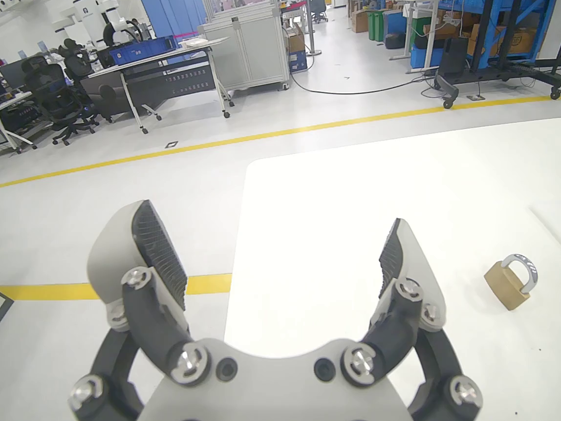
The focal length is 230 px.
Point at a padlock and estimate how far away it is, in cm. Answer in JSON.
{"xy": [507, 284], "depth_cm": 23.9}
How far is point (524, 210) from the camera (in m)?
0.322
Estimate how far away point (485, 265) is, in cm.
28.1
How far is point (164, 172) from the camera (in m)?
2.040
